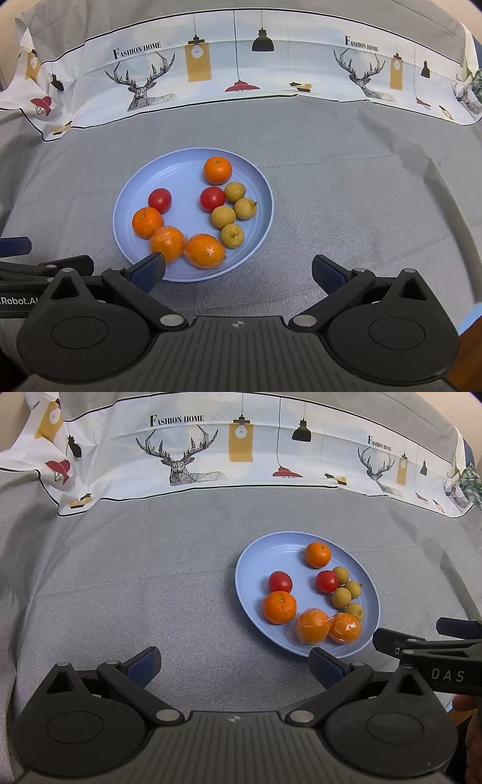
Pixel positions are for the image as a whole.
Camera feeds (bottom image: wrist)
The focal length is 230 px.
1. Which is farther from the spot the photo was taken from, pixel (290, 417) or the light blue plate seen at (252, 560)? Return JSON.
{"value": "pixel (290, 417)"}
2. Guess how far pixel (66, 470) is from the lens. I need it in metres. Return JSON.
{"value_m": 0.316}
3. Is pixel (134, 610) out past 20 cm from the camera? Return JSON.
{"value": true}
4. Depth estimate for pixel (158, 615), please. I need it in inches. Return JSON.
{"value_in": 10.1}
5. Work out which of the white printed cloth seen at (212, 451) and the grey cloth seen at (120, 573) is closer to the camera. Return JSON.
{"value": "grey cloth"}
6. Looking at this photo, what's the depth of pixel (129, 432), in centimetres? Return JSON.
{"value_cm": 38.9}
